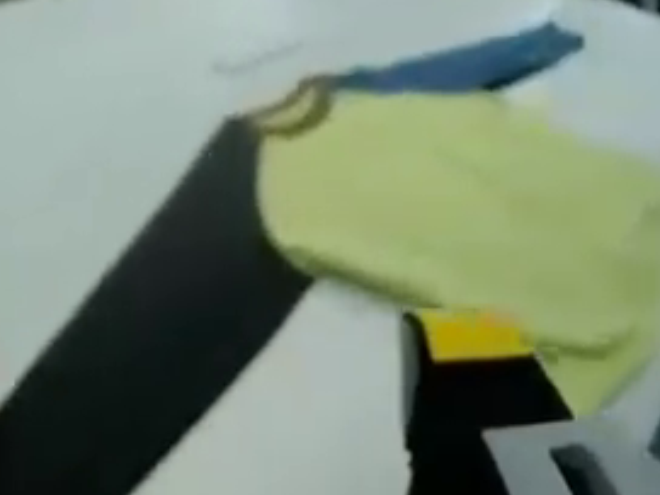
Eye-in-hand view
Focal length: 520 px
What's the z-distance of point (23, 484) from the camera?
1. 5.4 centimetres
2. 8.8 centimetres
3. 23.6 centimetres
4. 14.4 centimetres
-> 3
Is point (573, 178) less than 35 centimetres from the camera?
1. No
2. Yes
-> 1
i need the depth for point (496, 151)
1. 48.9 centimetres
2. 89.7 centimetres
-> 1
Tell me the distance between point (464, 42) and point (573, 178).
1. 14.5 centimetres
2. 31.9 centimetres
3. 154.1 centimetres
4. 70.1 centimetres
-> 2
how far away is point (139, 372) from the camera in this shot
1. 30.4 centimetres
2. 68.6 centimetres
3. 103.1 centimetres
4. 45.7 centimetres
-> 1
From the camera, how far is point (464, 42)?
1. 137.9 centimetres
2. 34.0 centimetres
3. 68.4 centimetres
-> 3
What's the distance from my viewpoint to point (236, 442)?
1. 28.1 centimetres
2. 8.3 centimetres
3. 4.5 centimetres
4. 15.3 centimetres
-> 1
